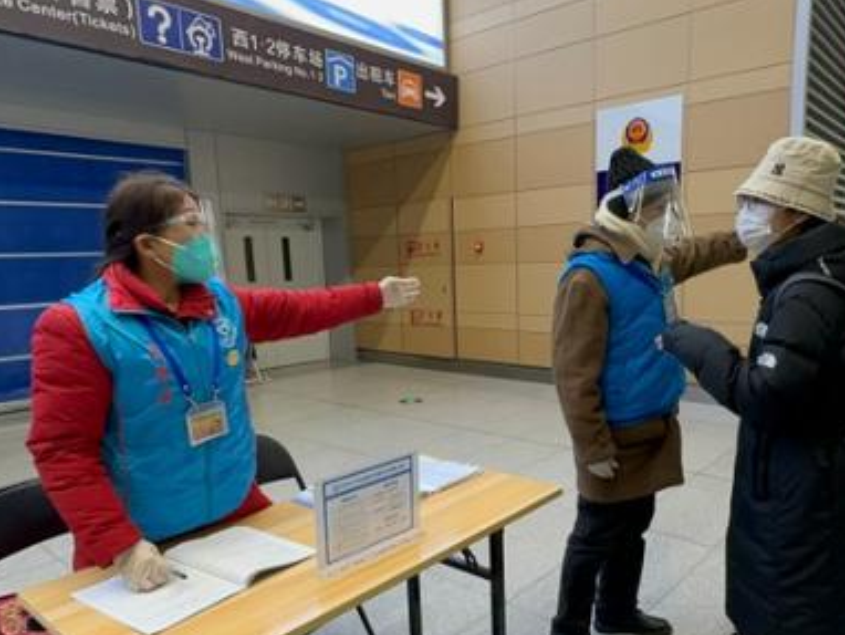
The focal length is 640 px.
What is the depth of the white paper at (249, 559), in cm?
127.0
